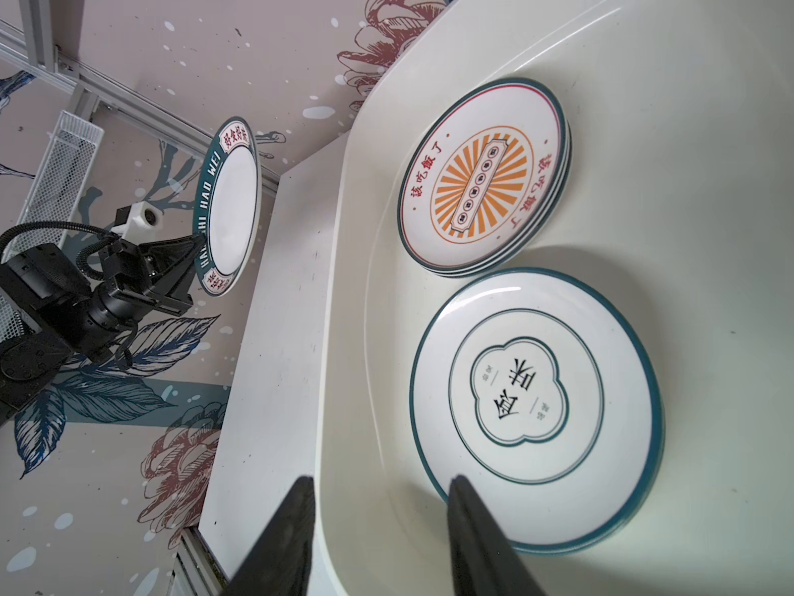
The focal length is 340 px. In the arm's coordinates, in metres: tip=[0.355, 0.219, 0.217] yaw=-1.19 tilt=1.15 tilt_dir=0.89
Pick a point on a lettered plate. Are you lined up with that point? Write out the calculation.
Lettered plate: pixel (535, 400)
Where the gripper would land, going straight down: (593, 480)
Error right in the picture ≈ -0.027 m
Error up in the picture ≈ 0.048 m
Picture right, in the arm's axes = (cos(yaw), sin(yaw)) = (cos(-1.19), sin(-1.19)) = (0.372, -0.928)
Picture up, in the arm's axes = (-sin(yaw), cos(yaw)) = (0.928, 0.372)
Move = error right × picture right + error up × picture up = -0.027 × (0.372, -0.928) + 0.048 × (0.928, 0.372) = (0.035, 0.043) m
Target = tip + move = (0.355, 0.219) + (0.035, 0.043) = (0.390, 0.262) m
Length of the move = √(0.035² + 0.043²) = 0.055 m
Lined up (within 0.02 m)? 0.055 ≥ 0.02, so no
